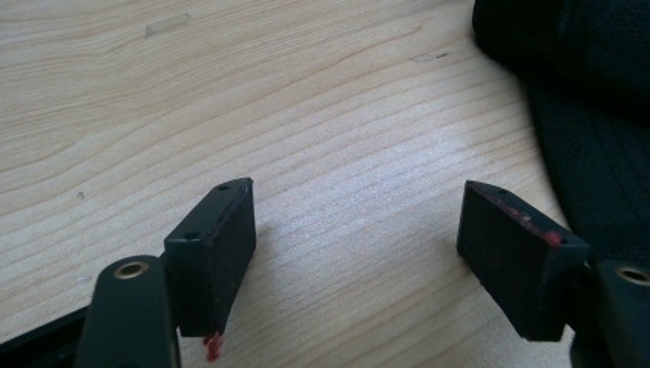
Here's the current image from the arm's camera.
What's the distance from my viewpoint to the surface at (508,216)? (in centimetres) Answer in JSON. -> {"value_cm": 9.5}
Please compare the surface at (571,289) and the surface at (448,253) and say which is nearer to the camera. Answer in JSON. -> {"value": "surface at (571,289)"}
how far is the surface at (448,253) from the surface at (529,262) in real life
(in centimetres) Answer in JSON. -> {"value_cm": 7.6}
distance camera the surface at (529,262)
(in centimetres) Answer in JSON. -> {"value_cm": 8.8}
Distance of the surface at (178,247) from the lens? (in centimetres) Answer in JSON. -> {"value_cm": 6.8}
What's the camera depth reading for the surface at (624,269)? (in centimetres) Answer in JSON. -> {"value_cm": 7.2}
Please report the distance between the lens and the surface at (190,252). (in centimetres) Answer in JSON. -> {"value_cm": 6.8}
